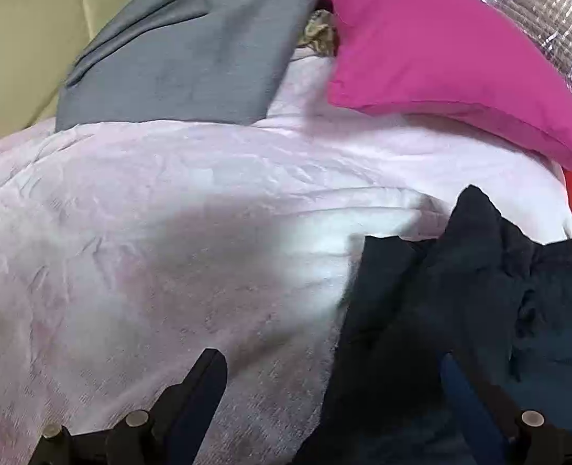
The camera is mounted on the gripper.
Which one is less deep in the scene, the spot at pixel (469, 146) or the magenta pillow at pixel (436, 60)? When the spot at pixel (469, 146) and the magenta pillow at pixel (436, 60) are compared by distance to the camera, the closer is the magenta pillow at pixel (436, 60).
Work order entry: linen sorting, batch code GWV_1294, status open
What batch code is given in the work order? GWV_1294
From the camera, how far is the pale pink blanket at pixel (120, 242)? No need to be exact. Relative to the camera, the pale pink blanket at pixel (120, 242) sits at a depth of 8 inches.
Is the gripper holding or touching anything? The gripper's right finger seems to be at or over the dark cloth, but no firm grip is visible.
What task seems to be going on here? Probably handling or folding laundry
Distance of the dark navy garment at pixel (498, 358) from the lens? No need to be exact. Looking through the camera, the dark navy garment at pixel (498, 358) is about 5 inches away.
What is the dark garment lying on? A pale pink cloth or sheet
